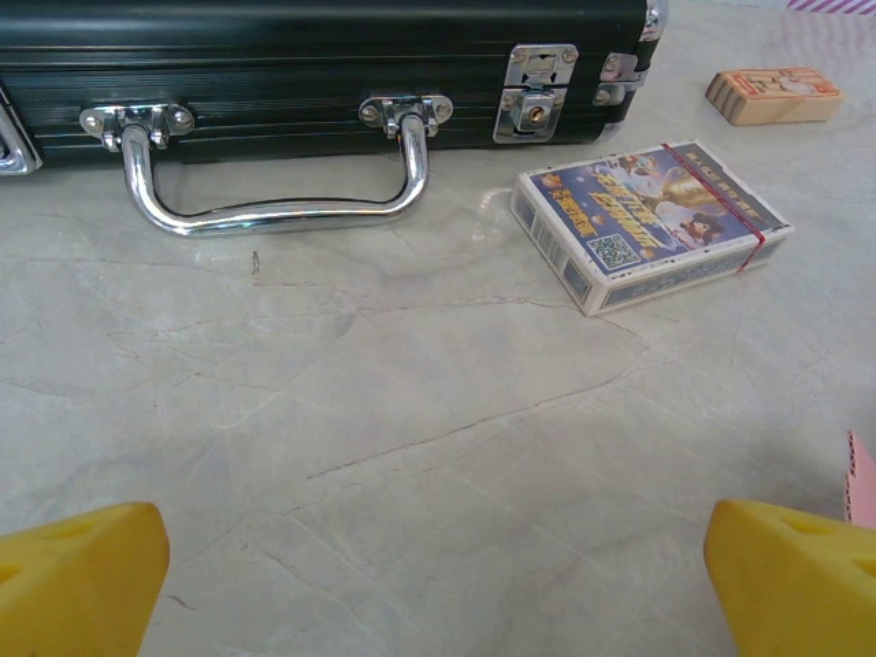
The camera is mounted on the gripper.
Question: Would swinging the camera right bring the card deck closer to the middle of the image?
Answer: Yes

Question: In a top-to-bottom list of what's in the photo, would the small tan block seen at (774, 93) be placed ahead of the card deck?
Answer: Yes

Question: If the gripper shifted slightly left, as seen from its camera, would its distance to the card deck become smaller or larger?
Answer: Larger

